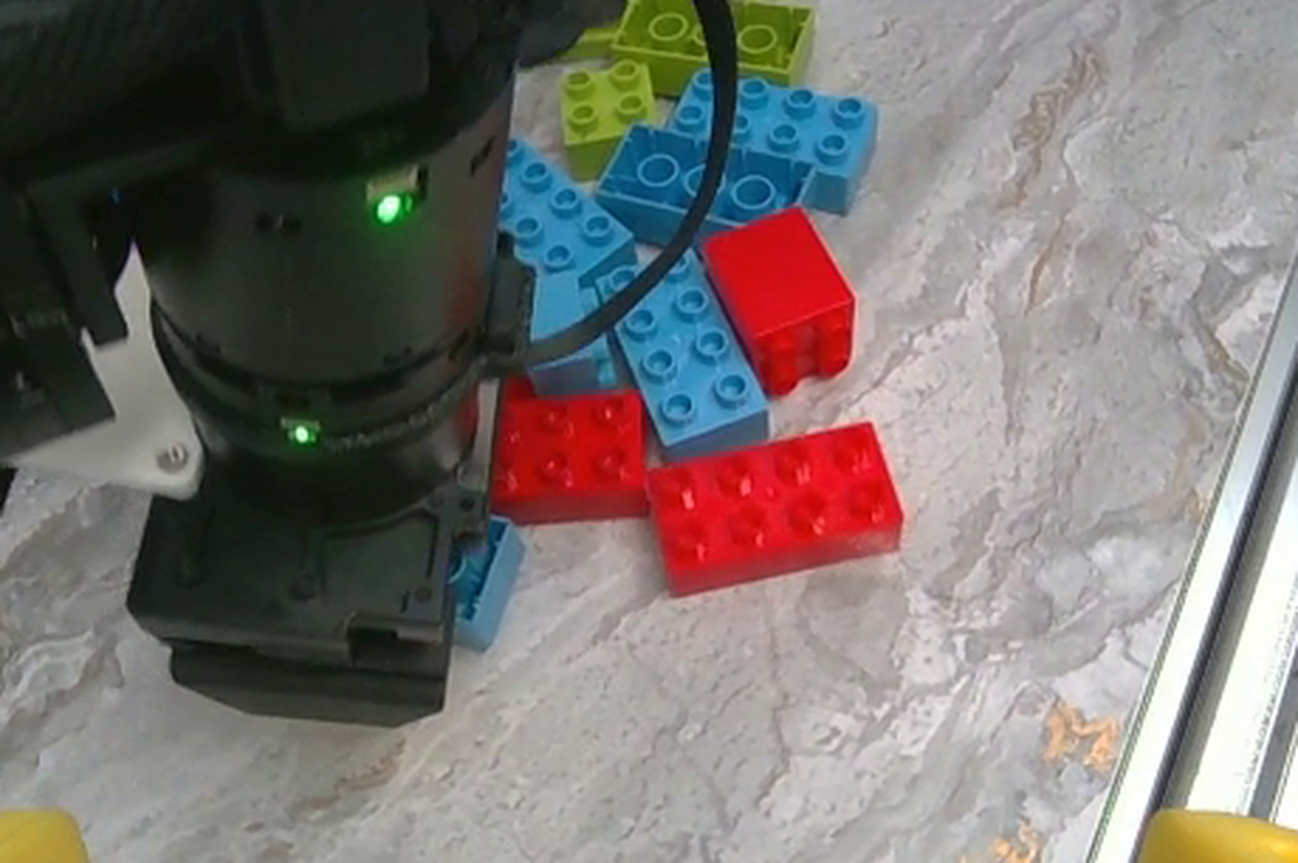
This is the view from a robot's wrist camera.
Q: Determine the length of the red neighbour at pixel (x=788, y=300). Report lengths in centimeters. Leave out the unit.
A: 4.9
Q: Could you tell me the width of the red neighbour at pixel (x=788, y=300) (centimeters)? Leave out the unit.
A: 3.3
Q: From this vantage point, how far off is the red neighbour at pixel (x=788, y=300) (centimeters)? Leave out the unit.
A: 31.1
